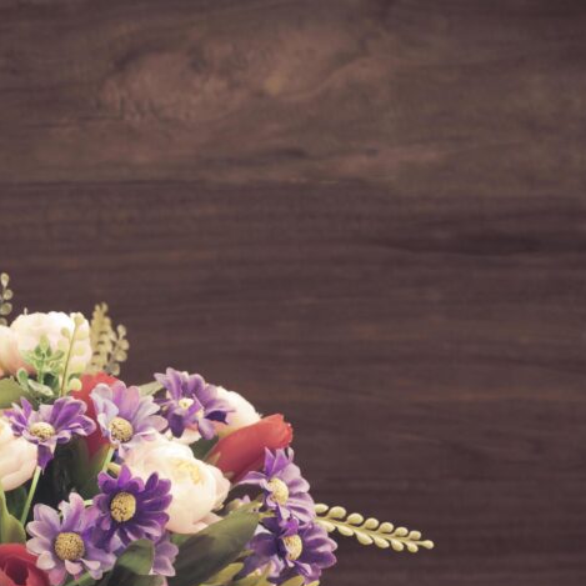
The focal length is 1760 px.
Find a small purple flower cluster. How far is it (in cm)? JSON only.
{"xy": [103, 527], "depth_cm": 77.8}
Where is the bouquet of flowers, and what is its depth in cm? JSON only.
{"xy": [3, 484], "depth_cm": 77.9}
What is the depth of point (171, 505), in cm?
78.9
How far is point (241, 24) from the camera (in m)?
1.163
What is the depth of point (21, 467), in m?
0.779
